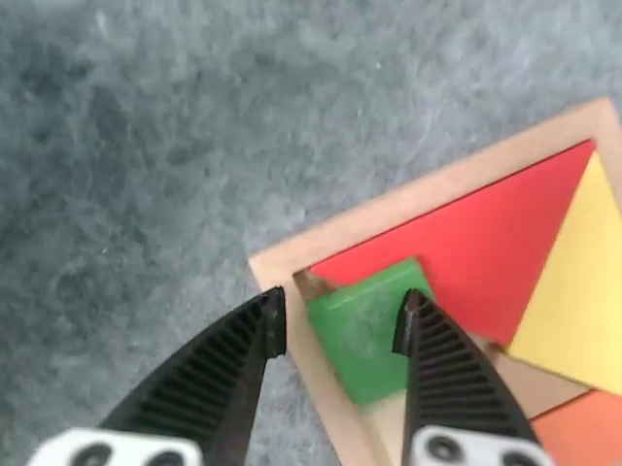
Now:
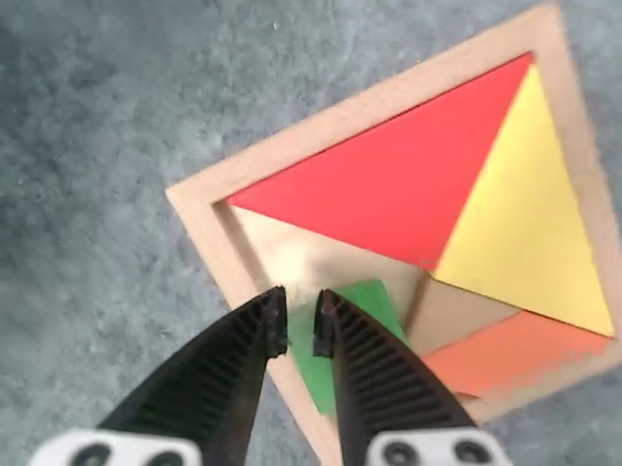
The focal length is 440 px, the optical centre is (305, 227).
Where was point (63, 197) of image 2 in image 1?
[145, 268]
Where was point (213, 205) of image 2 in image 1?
[292, 275]
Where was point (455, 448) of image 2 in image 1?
on the gripper
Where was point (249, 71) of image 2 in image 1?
[333, 151]
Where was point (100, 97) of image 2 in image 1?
[194, 172]
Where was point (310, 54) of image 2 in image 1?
[389, 138]
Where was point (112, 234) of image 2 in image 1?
[189, 304]
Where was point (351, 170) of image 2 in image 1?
[431, 243]
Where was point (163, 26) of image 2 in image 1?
[258, 111]
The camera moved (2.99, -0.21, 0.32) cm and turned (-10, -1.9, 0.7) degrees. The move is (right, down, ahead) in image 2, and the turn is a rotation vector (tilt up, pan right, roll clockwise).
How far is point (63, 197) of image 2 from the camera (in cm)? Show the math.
In image 1: (145, 268)
Lens distortion: small
Corrected for the turn = (145, 268) rotated by (10, 1.9, -0.7) degrees = (162, 193)
Disparity in x = 162 − 63 = 99 px
Pixels from centre = 162 − 305 = -143 px
Depth = (focal length × move right − pixels from centre × move ahead) ÷ disparity = (440 × 2.99 − (-143) × 0.32) ÷ 99 = (1315.6 − (-45.76)) ÷ 99 = 1361.36 ÷ 99 = 13.8 cm
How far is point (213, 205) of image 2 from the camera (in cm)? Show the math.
In image 1: (292, 275)
Lens distortion: small
Corrected for the turn = (292, 275) rotated by (10, 1.9, -0.7) degrees = (307, 198)
Disparity in x = 307 − 213 = 94 px
Pixels from centre = 307 − 305 = 2 px
Depth = (focal length × move right − pixels from centre × move ahead) ÷ disparity = (440 × 2.99 − 2 × 0.32) ÷ 94 = (1315.6 − 0.64) ÷ 94 = 1314.96 ÷ 94 = 14.0 cm
